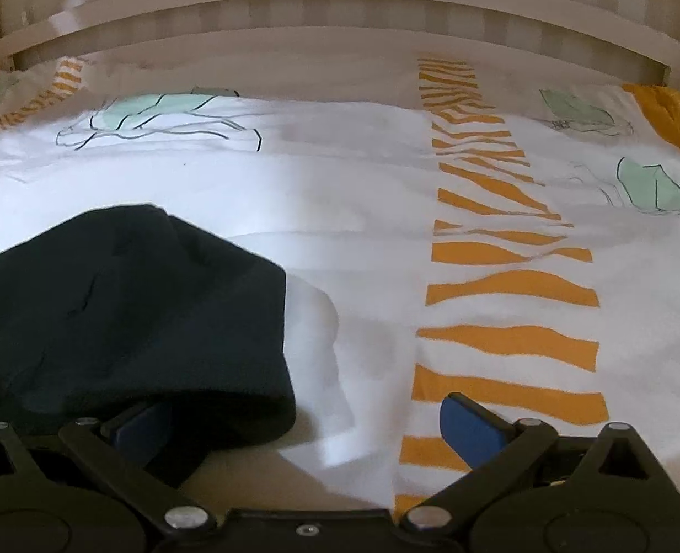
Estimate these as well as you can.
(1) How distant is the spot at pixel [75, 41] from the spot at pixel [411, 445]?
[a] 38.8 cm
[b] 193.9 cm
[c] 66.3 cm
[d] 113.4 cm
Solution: [d]
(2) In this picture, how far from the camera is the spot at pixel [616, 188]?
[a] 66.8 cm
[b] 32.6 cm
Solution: [b]
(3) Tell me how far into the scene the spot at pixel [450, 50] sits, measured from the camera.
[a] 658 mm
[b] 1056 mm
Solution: [a]
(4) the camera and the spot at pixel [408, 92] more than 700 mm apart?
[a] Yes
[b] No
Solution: [b]
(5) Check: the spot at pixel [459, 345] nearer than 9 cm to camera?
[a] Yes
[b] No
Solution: [b]
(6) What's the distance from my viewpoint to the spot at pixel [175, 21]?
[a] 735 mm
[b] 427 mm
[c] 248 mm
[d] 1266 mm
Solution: [a]
